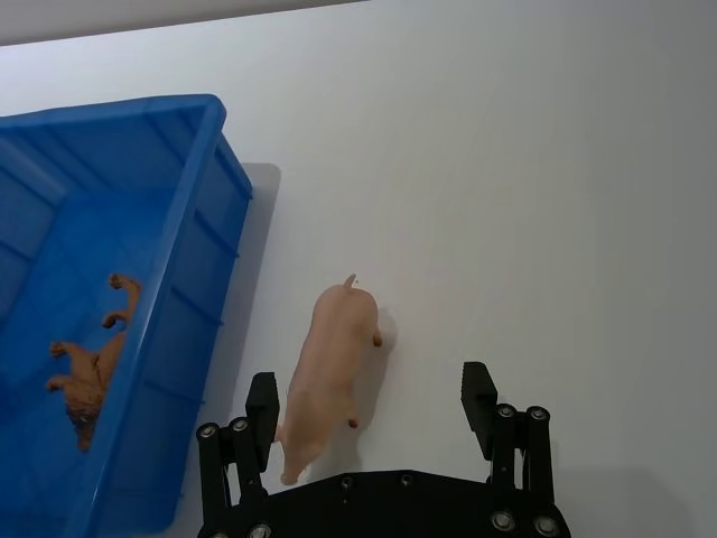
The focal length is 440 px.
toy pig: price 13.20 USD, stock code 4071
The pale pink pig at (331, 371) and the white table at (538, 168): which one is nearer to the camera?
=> the pale pink pig
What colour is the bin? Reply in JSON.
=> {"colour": "blue"}
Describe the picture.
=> A toy pig lies on a white surface by a black gripper, next to a blue plastic bin with a brown toy animal inside.
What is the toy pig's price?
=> The toy pig's price is 13.20 USD.
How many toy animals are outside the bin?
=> There is one toy animal outside the bin.
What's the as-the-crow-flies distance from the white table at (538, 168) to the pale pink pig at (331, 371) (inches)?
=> 7.5 in
